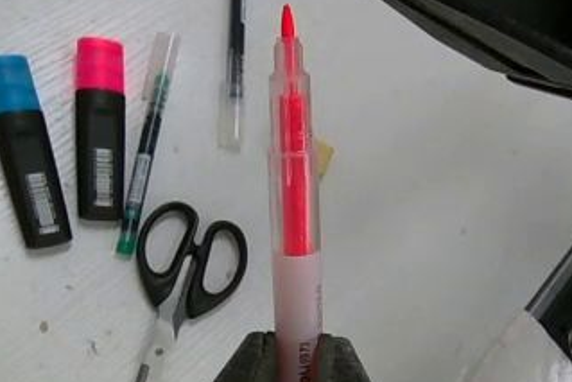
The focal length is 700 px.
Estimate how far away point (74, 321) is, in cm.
37.3
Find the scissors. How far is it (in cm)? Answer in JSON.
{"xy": [176, 289], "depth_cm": 39.9}
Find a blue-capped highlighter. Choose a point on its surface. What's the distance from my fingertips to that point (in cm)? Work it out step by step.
Where the fingertips would meet: pixel (303, 348), depth: about 14.9 cm
Blue-capped highlighter: pixel (6, 74), depth: about 37.0 cm
Forward = object depth - fingertip depth = 37.0 - 14.9 = 22.1 cm
Right of the fingertips: about -16.7 cm
Down from the fingertips: about -12.1 cm
Straight-line distance = sqrt(forward^2 + right^2 + down^2) = sqrt(22.1^2 + (-16.7)^2 + (-12.1)^2) = 30.2 cm
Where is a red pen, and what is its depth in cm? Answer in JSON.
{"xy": [296, 266], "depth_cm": 13.5}
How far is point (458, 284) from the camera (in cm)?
49.2
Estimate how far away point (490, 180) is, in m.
0.53
